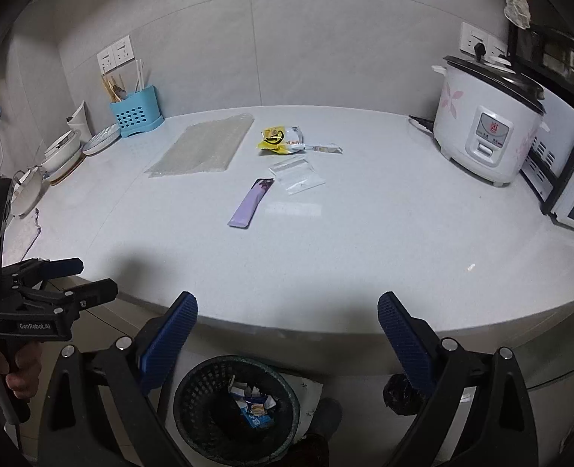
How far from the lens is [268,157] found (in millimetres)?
388

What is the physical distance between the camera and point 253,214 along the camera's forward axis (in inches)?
11.81

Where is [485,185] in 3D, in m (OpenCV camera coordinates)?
(0.394, -0.094, 0.325)

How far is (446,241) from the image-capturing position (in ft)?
0.831

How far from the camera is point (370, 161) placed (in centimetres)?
36.9

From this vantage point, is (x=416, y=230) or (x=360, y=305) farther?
(x=416, y=230)

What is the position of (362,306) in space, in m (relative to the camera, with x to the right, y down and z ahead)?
(0.075, 0.073, 0.213)

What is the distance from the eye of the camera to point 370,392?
0.781m

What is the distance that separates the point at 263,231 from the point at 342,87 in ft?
1.485

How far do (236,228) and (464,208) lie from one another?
1.144ft

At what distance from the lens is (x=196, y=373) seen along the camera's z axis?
17.48 inches

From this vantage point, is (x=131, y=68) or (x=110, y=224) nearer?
(x=110, y=224)

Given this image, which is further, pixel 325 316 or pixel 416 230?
pixel 416 230

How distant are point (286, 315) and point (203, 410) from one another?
0.510 meters

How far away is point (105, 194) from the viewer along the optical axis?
37.3 cm

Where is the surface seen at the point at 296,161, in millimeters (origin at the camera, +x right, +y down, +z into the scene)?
(15, -117, 362)

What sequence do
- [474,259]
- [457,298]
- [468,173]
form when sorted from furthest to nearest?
1. [468,173]
2. [474,259]
3. [457,298]

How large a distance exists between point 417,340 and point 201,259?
0.243 metres

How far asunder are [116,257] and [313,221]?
28.6cm

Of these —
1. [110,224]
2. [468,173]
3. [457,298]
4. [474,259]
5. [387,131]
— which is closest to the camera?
[457,298]

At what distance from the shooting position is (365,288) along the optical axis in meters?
0.225

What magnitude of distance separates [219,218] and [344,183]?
0.186 metres

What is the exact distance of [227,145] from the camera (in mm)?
424
